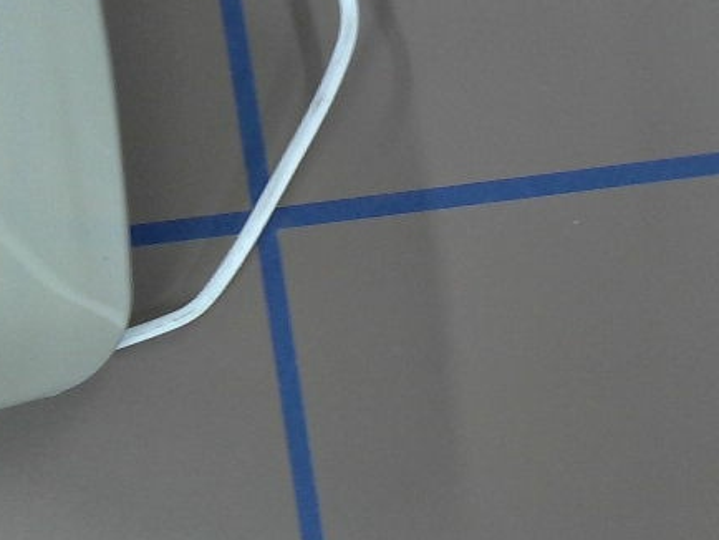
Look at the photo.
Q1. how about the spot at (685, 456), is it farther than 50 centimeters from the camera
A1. no

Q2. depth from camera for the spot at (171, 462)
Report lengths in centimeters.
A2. 34.8 centimeters

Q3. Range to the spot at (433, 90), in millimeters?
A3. 350 millimeters

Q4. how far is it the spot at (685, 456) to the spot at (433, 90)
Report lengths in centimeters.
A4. 20.3 centimeters

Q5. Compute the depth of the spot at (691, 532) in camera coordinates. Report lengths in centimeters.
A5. 33.7 centimeters

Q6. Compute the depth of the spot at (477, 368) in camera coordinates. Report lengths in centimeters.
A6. 34.4 centimeters

